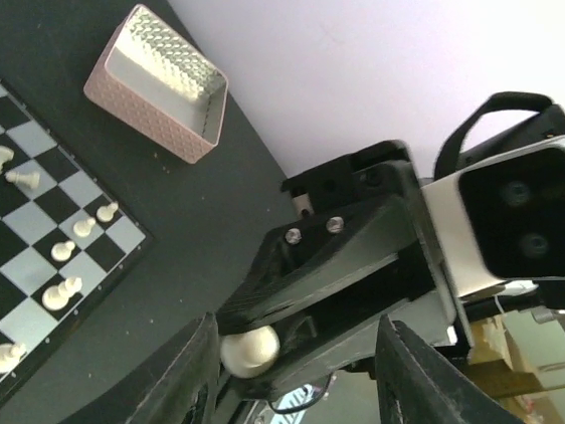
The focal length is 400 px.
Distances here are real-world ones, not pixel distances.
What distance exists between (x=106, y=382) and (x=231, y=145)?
0.411 meters

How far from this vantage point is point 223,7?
0.725 meters

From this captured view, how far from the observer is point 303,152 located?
779mm

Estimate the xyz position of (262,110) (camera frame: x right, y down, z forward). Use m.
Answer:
(-0.038, -0.201, 0.774)

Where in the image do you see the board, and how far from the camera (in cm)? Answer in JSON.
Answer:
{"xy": [23, 261], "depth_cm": 33.7}

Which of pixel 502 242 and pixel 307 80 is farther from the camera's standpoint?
pixel 307 80

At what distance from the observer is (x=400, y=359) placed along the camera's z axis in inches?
2.85

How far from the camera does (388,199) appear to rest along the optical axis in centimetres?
14.4

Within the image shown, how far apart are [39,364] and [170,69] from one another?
464mm

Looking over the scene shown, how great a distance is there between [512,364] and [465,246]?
3.353 m

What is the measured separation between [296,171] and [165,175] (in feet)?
1.093

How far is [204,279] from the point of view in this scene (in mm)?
499

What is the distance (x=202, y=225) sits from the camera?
535mm

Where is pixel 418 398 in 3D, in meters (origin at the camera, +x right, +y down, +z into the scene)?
(0.022, 0.030, 0.063)

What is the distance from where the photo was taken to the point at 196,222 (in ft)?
1.736

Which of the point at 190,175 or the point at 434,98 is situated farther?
the point at 434,98

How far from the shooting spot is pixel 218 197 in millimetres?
585

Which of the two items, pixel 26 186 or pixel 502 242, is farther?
pixel 26 186
